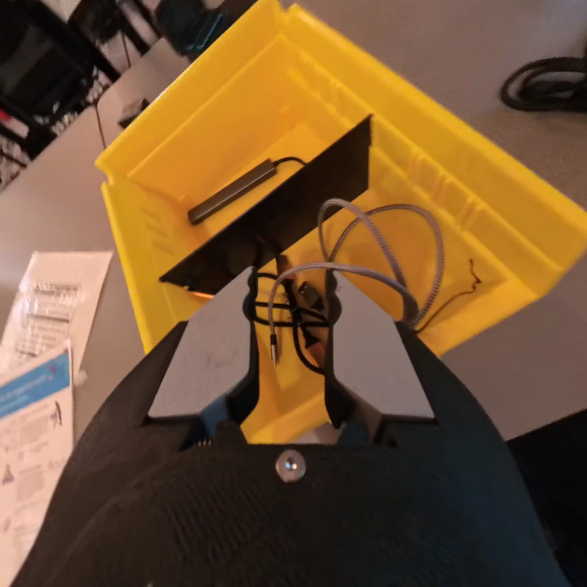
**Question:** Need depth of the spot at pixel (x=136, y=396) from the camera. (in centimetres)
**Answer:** 6.7 centimetres

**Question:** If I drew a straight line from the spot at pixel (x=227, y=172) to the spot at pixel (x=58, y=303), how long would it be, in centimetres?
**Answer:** 33.1 centimetres

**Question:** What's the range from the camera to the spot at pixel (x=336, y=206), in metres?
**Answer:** 0.232 metres

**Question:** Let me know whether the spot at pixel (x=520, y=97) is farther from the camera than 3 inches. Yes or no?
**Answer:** Yes

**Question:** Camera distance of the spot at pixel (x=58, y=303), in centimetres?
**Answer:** 37.5 centimetres

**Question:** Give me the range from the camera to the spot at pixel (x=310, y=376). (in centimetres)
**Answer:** 21.4 centimetres

